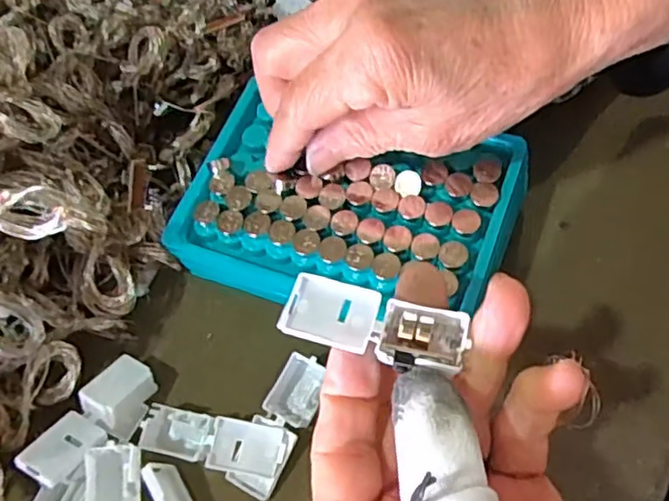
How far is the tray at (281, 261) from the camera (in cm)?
27.5
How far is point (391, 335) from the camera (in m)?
0.191
